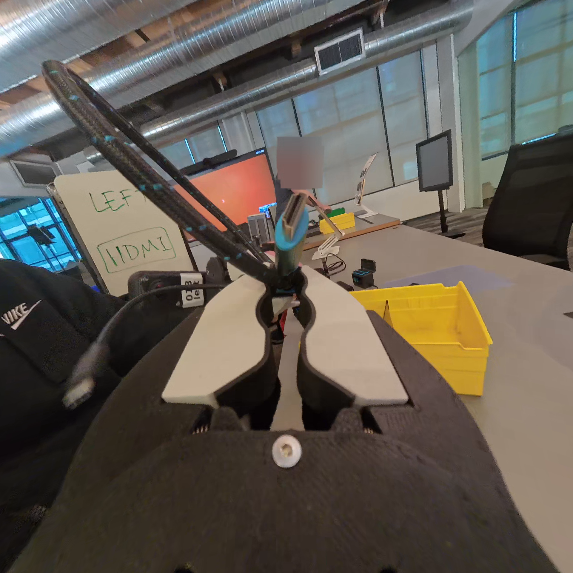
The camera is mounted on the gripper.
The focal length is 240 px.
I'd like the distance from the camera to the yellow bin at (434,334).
51.6 centimeters
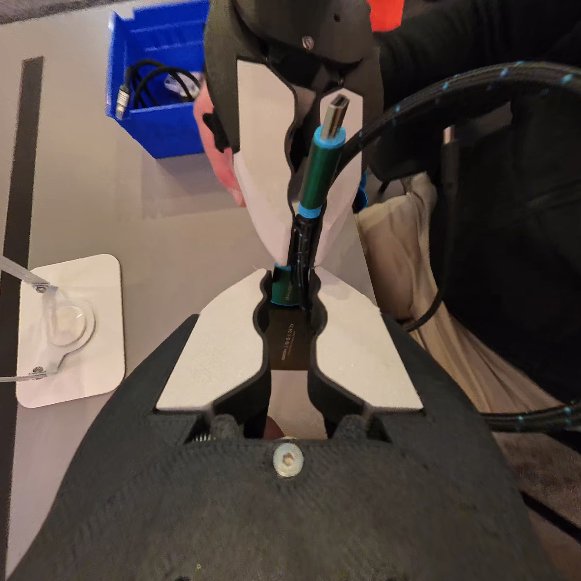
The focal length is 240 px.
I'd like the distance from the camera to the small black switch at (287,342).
14.6 centimeters
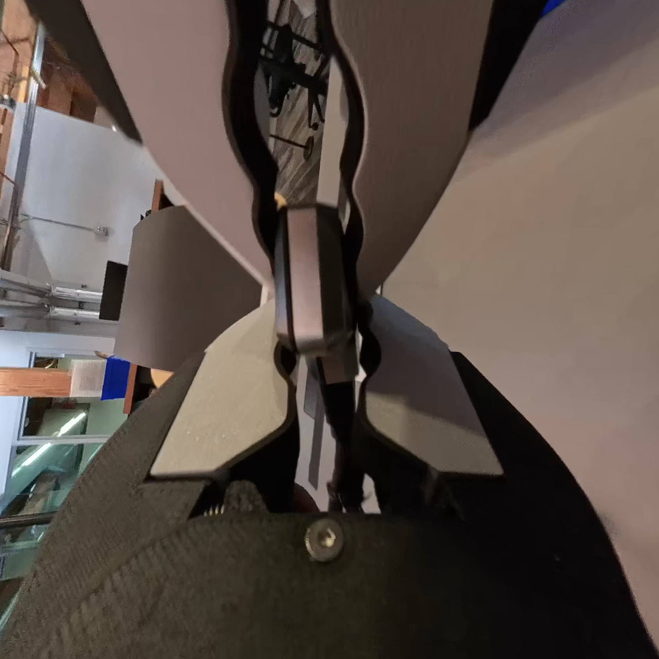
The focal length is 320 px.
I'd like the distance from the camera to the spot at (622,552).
21.1 centimeters
